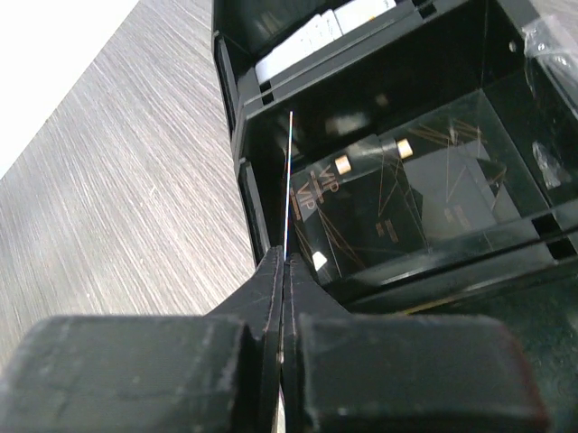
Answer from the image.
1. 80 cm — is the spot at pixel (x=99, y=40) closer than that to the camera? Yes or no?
Yes
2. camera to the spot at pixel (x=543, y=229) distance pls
12.1 cm
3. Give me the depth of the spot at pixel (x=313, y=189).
24.4 cm
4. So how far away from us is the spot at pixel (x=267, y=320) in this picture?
7.7 cm
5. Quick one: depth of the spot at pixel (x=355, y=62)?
17.5 cm
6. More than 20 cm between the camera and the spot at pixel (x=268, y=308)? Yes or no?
No
